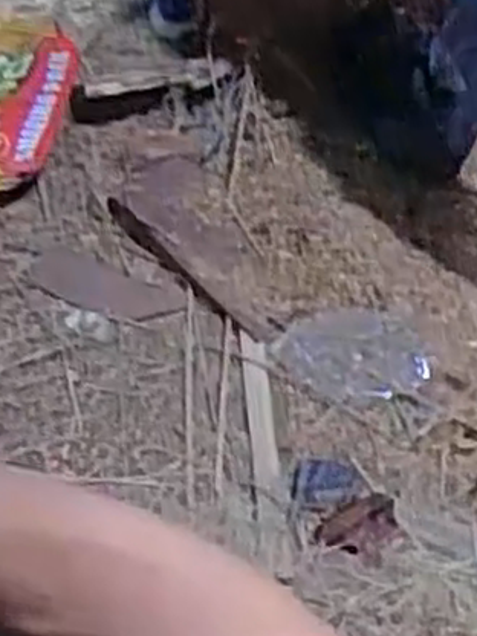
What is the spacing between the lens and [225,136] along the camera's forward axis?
119.5 centimetres

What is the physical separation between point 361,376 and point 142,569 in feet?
2.352

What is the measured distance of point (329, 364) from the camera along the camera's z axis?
3.503 feet

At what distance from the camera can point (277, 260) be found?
112.8 cm

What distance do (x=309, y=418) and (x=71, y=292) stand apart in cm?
26.2

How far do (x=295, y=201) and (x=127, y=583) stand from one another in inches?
33.12

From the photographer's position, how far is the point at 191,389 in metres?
1.053

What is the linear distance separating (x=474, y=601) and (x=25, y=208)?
57.5cm

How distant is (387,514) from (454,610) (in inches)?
3.90

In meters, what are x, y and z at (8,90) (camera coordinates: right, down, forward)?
(-0.245, -0.241, 1.202)

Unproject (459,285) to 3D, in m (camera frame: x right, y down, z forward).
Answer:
(0.225, -0.033, 1.143)

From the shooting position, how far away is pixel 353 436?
1042mm

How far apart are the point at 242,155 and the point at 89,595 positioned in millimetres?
871

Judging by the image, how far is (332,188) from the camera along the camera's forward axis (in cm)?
119.9

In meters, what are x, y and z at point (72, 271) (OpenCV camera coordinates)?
(-0.164, -0.046, 1.106)

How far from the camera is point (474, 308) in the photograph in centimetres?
112.3

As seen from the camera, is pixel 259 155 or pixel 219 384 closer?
pixel 219 384

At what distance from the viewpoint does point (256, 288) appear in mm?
1108

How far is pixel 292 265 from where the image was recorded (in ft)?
3.701
